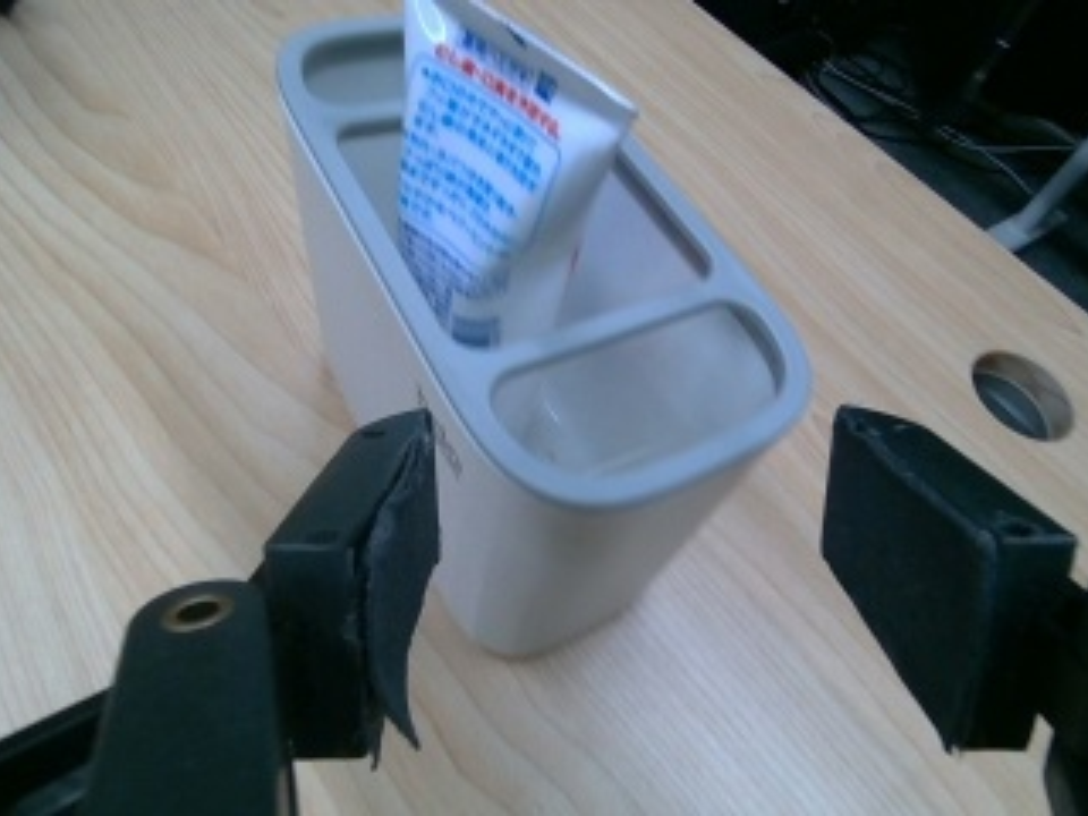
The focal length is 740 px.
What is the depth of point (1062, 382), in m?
0.34
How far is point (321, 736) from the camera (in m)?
0.07
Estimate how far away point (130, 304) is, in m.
0.27
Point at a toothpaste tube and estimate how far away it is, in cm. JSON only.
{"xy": [518, 124], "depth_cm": 14.8}
